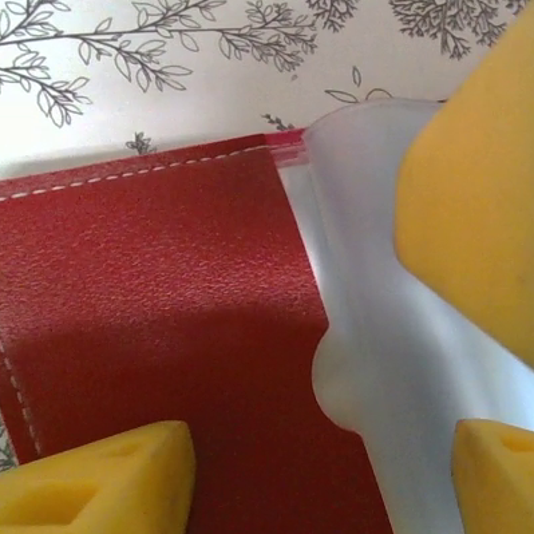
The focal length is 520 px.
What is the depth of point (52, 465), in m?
0.07
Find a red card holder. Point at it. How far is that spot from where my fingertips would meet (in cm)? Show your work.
Where the fingertips would meet: pixel (323, 443), depth ≈ 9.4 cm
Red card holder: pixel (138, 291), depth ≈ 9.8 cm
Ahead = object depth − fingertip depth = 9.8 − 9.4 = 0.4 cm
Right of the fingertips ≈ -3.5 cm
Down from the fingertips ≈ -2.7 cm
Straight-line distance = √(ahead² + right² + down²) = √(0.4² + (-3.5)² + (-2.7)²) = 4.4 cm
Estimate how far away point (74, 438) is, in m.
0.09
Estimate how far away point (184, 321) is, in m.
0.10
